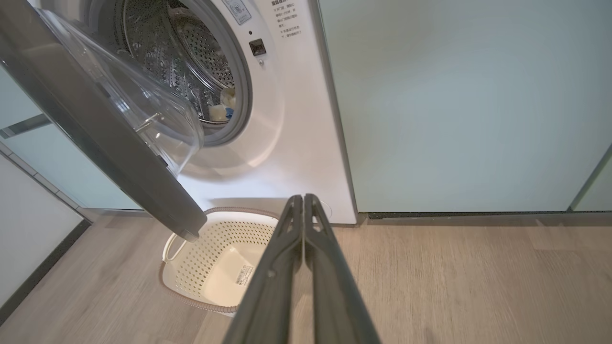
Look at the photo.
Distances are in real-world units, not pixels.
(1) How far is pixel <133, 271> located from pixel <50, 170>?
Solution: 0.501 metres
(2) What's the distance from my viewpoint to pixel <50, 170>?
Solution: 0.815 metres
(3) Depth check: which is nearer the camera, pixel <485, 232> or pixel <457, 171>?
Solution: Pixel <457, 171>
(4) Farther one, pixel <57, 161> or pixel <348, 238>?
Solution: Pixel <57, 161>
